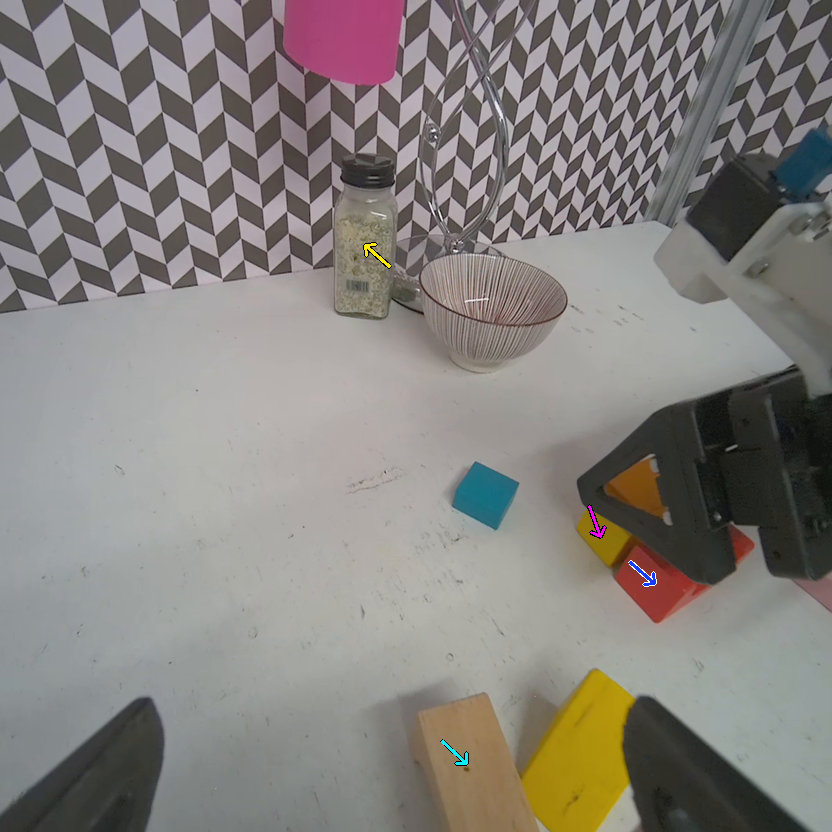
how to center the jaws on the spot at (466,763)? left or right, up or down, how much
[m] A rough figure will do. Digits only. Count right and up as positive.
(0.03, -0.08)
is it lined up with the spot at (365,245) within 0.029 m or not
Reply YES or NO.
NO
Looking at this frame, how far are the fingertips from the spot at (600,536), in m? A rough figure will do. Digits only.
0.21
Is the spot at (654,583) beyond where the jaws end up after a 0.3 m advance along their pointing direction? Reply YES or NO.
NO
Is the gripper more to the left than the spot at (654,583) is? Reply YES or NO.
YES
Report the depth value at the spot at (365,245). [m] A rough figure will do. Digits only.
0.38
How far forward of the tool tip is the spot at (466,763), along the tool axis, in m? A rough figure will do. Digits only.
0.04
